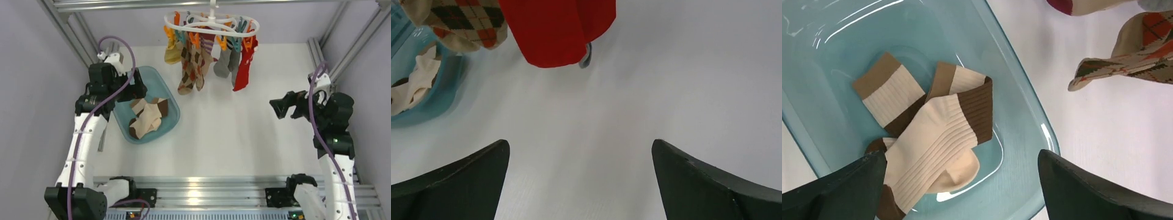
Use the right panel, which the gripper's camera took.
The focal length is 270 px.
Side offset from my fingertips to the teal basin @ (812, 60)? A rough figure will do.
Left: 8 inches.
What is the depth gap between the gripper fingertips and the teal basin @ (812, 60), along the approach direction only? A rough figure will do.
~8 inches.
